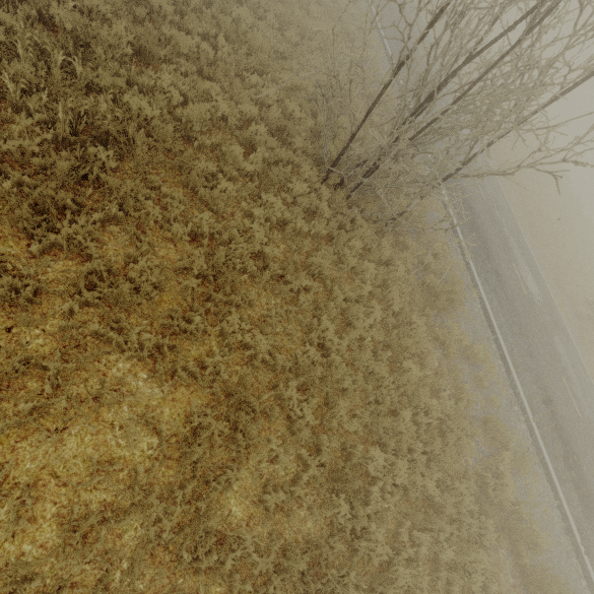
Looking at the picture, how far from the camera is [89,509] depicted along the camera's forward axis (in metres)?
3.92

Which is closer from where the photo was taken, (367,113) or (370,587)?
(370,587)

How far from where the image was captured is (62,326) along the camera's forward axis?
452cm

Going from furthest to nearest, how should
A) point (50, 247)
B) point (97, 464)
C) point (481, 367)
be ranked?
point (481, 367), point (50, 247), point (97, 464)

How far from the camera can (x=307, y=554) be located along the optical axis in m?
4.87

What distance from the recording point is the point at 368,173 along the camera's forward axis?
886cm

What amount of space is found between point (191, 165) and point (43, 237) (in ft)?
9.69

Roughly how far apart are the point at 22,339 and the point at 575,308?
22576 millimetres

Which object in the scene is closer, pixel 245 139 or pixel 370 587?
pixel 370 587

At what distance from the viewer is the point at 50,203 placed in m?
5.04

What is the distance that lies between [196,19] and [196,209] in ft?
19.1

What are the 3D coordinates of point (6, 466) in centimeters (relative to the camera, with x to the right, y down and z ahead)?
(-316, 184, 357)

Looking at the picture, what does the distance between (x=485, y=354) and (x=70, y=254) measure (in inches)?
411

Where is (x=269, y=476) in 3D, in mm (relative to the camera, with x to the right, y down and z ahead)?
(-456, 3011, 5486)

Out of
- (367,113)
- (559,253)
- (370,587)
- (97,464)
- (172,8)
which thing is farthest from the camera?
(559,253)

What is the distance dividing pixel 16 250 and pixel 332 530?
6747 mm

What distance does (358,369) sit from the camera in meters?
7.52

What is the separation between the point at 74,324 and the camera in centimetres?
459

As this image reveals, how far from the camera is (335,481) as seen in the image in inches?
234

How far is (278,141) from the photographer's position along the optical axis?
28.8 ft

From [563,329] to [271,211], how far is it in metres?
15.3

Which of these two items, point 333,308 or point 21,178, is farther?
point 333,308

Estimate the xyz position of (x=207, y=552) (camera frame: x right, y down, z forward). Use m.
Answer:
(-1.21, 3.46, 4.44)
